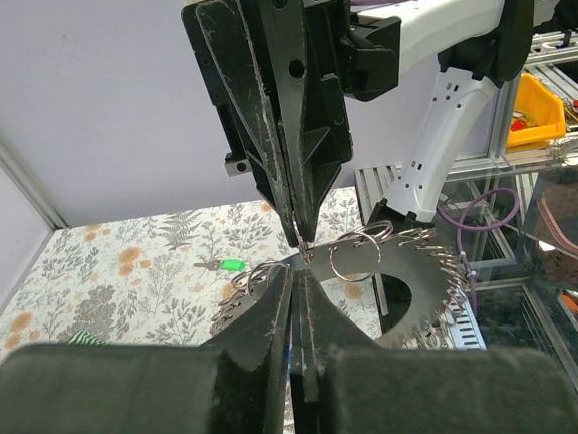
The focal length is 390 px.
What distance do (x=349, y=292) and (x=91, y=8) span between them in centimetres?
64.0

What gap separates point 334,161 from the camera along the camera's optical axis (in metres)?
0.231

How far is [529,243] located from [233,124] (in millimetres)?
1158

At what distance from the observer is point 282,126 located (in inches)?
7.11

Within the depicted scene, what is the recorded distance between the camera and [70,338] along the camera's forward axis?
0.674m

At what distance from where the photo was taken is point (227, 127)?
0.772 feet

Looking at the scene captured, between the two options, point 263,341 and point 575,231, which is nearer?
point 263,341

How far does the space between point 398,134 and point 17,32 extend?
28.70 inches

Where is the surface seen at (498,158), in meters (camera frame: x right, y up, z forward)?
(0.447, 0.125, 0.818)

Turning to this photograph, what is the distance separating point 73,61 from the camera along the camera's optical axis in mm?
724

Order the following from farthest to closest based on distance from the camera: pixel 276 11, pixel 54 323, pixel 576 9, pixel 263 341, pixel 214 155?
pixel 576 9
pixel 214 155
pixel 54 323
pixel 276 11
pixel 263 341

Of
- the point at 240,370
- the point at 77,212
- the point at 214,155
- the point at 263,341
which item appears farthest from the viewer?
the point at 77,212

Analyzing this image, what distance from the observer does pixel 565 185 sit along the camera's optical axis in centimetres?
84.2

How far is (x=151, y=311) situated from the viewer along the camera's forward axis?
0.683m

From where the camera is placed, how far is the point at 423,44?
0.370 metres

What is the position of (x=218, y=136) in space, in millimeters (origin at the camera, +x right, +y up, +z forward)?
(-147, 168, 822)

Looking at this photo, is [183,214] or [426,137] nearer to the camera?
[426,137]

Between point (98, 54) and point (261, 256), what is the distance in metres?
0.469

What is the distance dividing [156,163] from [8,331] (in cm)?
42.2

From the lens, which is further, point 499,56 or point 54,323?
point 54,323

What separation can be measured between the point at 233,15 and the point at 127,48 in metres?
0.621

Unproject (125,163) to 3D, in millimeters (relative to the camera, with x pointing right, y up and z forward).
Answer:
(-357, 117, 865)

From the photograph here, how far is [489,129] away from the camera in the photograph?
79.8cm
